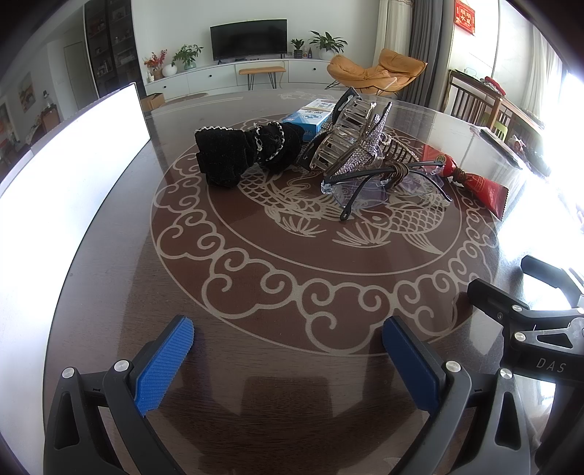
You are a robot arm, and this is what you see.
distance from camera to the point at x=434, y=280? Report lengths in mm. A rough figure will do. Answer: Estimated at 128mm.
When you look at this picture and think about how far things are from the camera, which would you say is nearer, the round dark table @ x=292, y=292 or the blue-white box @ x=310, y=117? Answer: Should be the round dark table.
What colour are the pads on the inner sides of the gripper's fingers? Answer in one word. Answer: Blue
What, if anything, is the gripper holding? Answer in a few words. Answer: Nothing
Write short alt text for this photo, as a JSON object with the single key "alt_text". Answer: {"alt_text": "An open robot gripper in front of a cluster of small items, including folded glasses, on a dark patterned table in a living room."}
